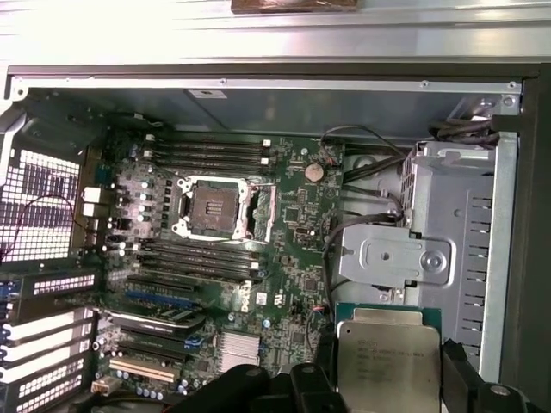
What's the distance to the green motherboard @ column 284, row 224 from the camera position? Tell me briefly.
368 mm or so.
How far back from the lens is point column 38, row 54? Tell me briefly.
Point column 38, row 54 sits about 476 mm away.
Compute the norm of the vector from the green motherboard @ column 284, row 224 to the cpu @ column 387, row 356. Tell me briefly.
roughly 238 mm
